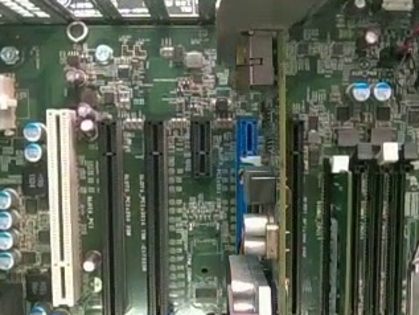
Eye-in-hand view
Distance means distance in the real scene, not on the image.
Prompt: Pixel (197, 45) is how far from pixel (350, 91)? Round it.
Response: 3 in

Prompt: What is the Euclidean distance between pixel (2, 155) and pixel (382, 308)? Round it.
Response: 7 in

Prompt: How far off is pixel (37, 258) from whoever took this picture? Round it.
Response: 9 in

Prompt: Is pixel (253, 112) nearer than 7 in to the camera or not? Yes or no?
Response: No

